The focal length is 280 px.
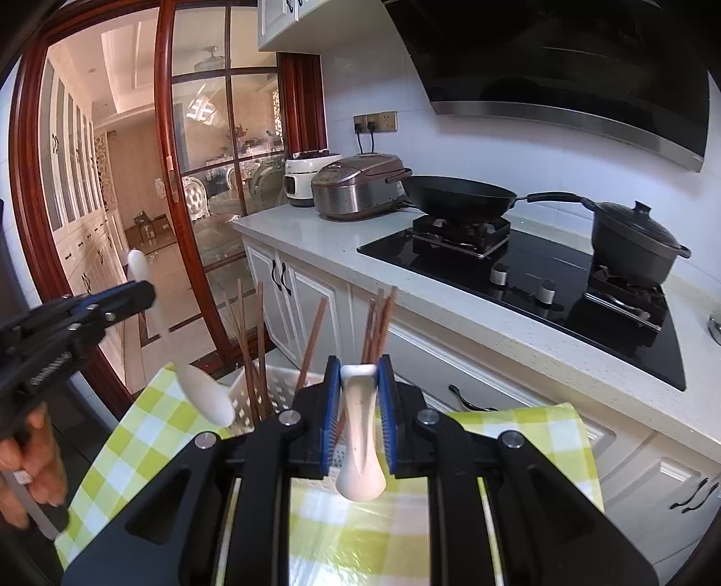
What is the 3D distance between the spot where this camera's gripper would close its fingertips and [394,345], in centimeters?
52.4

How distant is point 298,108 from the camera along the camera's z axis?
1.211m

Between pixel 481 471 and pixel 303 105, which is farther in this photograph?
pixel 303 105

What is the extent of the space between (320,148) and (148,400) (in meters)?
1.373

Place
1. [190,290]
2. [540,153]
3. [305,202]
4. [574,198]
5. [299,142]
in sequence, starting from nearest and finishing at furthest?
[574,198] → [540,153] → [305,202] → [299,142] → [190,290]

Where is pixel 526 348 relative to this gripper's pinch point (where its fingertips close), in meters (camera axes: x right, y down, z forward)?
(0.246, 0.041, 0.225)

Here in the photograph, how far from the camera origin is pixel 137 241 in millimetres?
3919

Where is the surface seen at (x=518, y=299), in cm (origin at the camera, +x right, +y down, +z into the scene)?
(28.5, 0.6, 44.2)

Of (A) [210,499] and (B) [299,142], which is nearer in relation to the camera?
(A) [210,499]

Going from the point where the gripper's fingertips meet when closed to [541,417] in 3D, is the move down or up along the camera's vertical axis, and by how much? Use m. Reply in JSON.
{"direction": "down", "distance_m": 0.150}

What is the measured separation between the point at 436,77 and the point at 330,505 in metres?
1.029

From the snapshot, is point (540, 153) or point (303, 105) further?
point (303, 105)

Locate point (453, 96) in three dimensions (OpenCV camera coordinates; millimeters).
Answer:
(290, -620, 662)

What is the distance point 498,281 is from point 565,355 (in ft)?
0.639

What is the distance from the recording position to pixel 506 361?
413mm

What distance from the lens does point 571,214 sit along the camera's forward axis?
65.6cm

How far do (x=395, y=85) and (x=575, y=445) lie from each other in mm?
1264

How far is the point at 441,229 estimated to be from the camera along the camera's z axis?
0.668m

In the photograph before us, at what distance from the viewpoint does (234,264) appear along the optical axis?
1370 millimetres

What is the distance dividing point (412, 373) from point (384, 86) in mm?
1120

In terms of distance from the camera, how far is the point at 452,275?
0.537 metres

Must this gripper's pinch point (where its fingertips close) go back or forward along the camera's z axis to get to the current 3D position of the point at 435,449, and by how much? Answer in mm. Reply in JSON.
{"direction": "back", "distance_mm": 62}

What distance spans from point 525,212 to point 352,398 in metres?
0.921

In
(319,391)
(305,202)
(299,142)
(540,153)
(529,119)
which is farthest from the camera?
(299,142)

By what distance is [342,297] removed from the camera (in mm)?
731

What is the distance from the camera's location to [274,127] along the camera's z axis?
4.076ft

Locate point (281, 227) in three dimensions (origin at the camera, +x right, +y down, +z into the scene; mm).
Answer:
(-279, -248, 947)
